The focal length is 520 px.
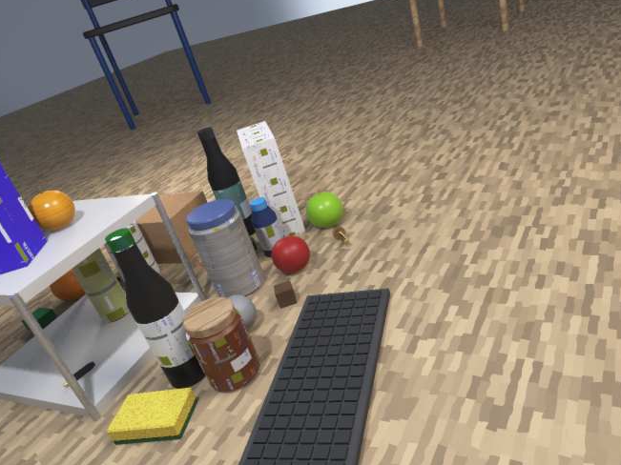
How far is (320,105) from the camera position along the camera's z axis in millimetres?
1895

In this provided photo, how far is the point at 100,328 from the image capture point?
0.887m

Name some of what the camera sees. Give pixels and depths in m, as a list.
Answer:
- bottle (155, 312): 0.655 m
- sponge (153, 416): 0.640 m
- block (284, 294): 0.803 m

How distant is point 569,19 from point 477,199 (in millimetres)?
1486

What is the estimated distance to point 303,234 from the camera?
1014 millimetres

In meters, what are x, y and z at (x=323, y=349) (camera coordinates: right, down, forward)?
(0.017, 0.152, 0.671)

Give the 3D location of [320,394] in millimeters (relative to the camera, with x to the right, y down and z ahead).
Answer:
(12, 189, 603)

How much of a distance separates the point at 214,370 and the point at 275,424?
11.9 cm

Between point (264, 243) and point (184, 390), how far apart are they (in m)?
0.353

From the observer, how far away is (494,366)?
584mm

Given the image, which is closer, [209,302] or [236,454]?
[236,454]

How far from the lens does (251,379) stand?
0.681 metres

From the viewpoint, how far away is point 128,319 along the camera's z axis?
88.6 centimetres

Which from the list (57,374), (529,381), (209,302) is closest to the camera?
(529,381)

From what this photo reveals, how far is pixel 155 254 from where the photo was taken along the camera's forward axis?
1077mm

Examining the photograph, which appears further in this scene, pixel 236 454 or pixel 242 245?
pixel 242 245

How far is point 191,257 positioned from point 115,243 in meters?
0.445

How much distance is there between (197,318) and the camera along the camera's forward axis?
65.2 centimetres
